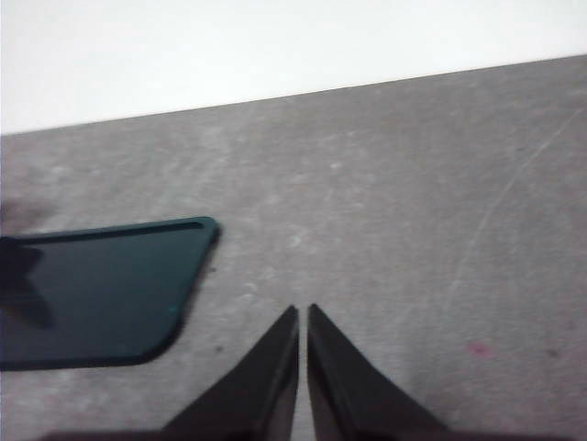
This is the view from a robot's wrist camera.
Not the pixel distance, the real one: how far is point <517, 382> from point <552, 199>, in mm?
178 mm
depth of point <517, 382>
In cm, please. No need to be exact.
21 cm
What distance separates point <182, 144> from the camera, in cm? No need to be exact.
58 cm
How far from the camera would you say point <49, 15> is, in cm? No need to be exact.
64 cm
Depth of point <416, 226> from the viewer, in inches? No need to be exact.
13 in
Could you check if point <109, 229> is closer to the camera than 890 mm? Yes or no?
yes
